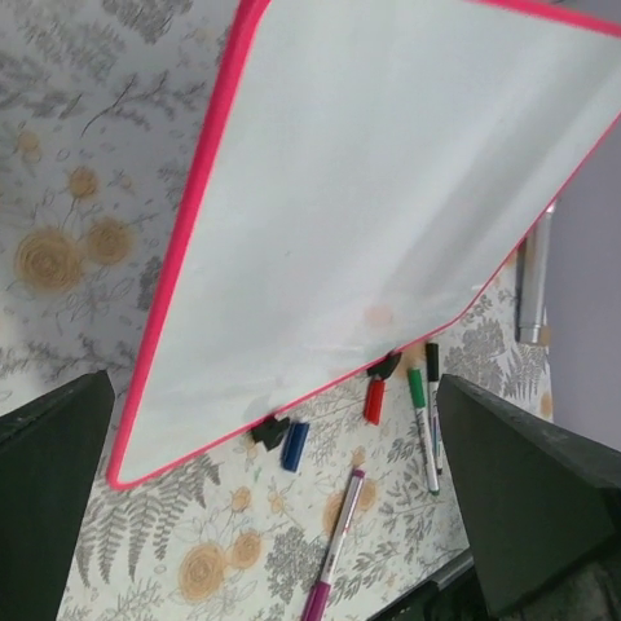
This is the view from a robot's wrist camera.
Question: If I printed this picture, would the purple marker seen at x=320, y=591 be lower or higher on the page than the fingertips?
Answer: Lower.

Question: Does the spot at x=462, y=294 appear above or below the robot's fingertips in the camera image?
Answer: Above.

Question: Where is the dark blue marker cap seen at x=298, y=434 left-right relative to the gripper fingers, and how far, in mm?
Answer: Right 17mm.

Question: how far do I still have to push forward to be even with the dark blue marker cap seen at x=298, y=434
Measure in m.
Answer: 0.14m.

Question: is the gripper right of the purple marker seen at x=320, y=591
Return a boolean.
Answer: False

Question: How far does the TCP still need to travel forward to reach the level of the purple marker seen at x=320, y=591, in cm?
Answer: 4cm.

